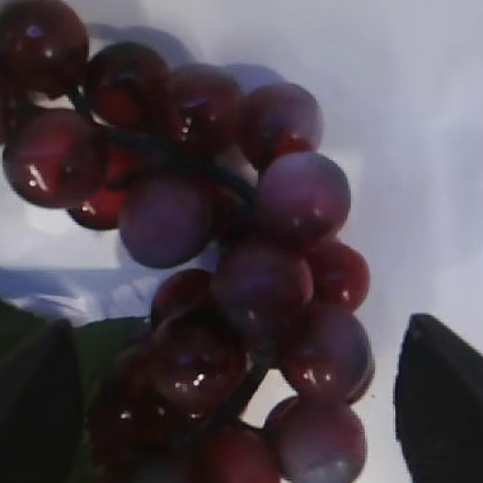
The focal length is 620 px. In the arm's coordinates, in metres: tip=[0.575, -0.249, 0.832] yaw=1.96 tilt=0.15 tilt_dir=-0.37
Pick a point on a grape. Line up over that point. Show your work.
Grape: at (214, 305)
Spot straight below the gripper: (233, 334)
Gap right in the image ≈ -0.003 m
Gap up in the image ≈ 0.008 m
Image right, in the arm's axes = (cos(yaw), sin(yaw)) = (cos(1.96), sin(1.96)) = (-0.379, 0.925)
Image up, in the arm's axes = (-sin(yaw), cos(yaw)) = (-0.925, -0.379)
Move = gap right · image right + gap up · image up = -0.003 · (-0.379, 0.925) + 0.008 · (-0.925, -0.379) = (-0.006, -0.006) m
New position = tip + move = (0.575, -0.249) + (-0.006, -0.006) = (0.569, -0.255) m
Length of the move = √((-0.006)² + (-0.006)²) = 0.008 m
Lined up before the move (within 0.02 m)? 0.008 < 0.02, so yes
